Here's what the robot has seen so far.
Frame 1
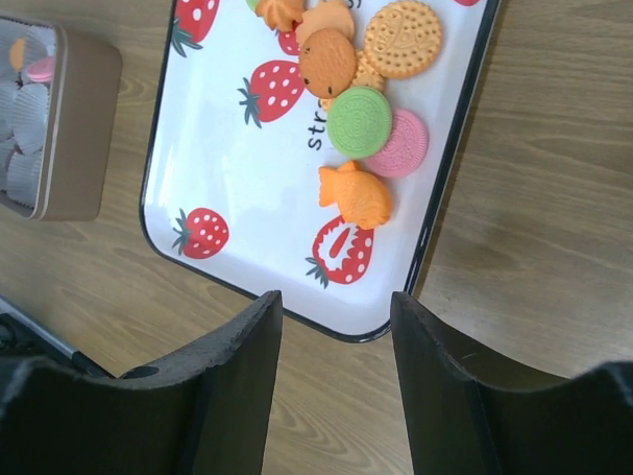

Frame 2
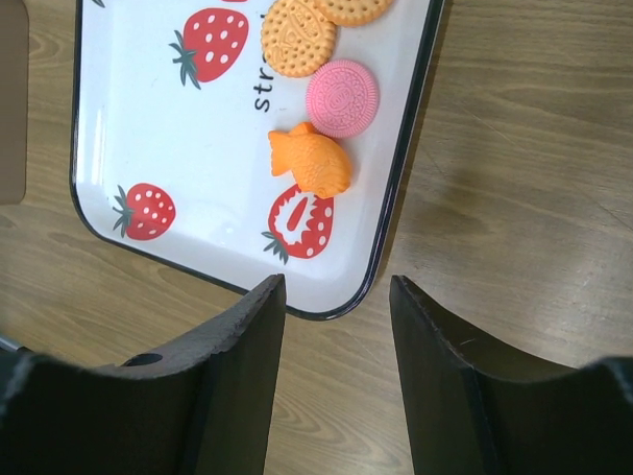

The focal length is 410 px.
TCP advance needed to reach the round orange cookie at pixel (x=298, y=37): 16.5 cm
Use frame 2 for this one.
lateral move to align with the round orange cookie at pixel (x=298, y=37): left 2.1 cm
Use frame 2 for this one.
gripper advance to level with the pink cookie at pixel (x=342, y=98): 13.7 cm
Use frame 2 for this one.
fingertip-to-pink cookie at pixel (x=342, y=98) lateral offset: right 0.5 cm
